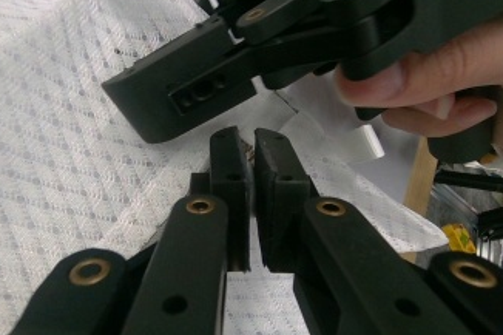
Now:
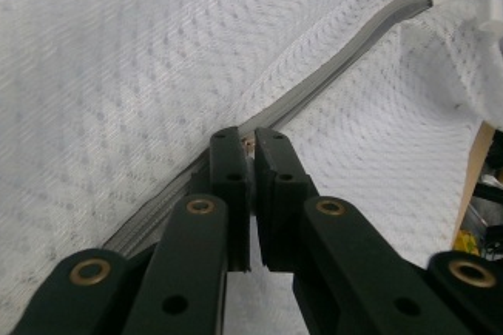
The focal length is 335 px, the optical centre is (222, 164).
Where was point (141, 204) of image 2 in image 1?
moved
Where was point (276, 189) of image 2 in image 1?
on the gripper
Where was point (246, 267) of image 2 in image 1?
on the gripper
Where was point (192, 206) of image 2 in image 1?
on the gripper
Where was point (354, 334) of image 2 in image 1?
on the gripper
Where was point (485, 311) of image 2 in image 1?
on the gripper
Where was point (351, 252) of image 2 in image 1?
on the gripper
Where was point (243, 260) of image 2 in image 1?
on the gripper
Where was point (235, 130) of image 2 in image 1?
on the gripper
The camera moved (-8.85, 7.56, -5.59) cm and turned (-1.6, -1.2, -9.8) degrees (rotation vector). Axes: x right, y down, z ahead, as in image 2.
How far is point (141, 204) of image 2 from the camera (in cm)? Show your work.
Match in image 1: it moved, so can't triangulate
Estimated depth ≈ 9.7 cm
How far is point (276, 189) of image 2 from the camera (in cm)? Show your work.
Match in image 1: it moves with the camera, so can't triangulate
Estimated depth ≈ 7.7 cm
